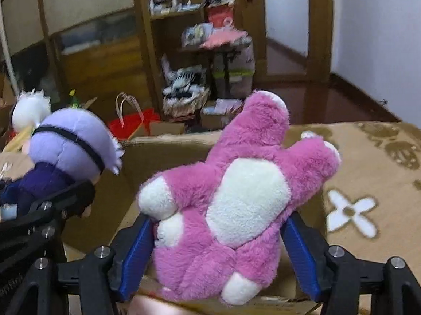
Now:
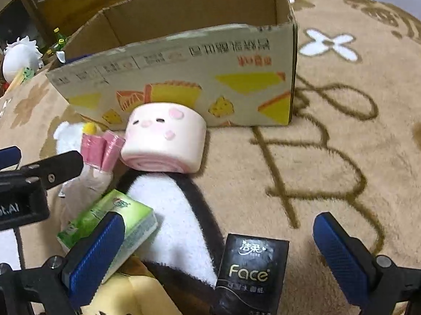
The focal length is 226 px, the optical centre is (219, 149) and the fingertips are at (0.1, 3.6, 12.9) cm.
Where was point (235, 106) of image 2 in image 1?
out of view
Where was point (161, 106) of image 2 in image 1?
[167, 309]
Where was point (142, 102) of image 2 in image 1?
[146, 292]
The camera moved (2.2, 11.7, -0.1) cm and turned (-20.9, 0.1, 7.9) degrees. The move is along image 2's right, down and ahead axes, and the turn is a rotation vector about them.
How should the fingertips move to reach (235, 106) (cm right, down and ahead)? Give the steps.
Same point in image 1: out of view, so can't triangulate
Depth by eye ≈ 19.9 cm
Right of the camera = (x - centre x) · depth / focal length = (235 - 219) · 19.9 / 226 = 1.4 cm
Down from the camera = (y - centre y) · depth / focal length = (106 - 149) · 19.9 / 226 = -3.8 cm
From the fingertips = (right, down, depth) - fingertips = (1.4, -3.8, 19.9) - (0.1, 3.6, 12.9) = (1.3, -7.4, 7.0) cm
If I closed now, would that point be between the fingertips? no
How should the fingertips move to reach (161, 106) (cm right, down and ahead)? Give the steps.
Same point in image 1: (167, 309)
Lens distortion: too large to triangulate
Depth by eye ≈ 19.3 cm
Right of the camera ≈ -5.2 cm
Down from the camera ≈ -3.9 cm
From the fingertips = (right, down, depth) - fingertips = (-5.2, -3.9, 19.3) - (0.1, 3.6, 12.9) = (-5.3, -7.5, 6.4) cm
If I closed now, would that point be between the fingertips? no
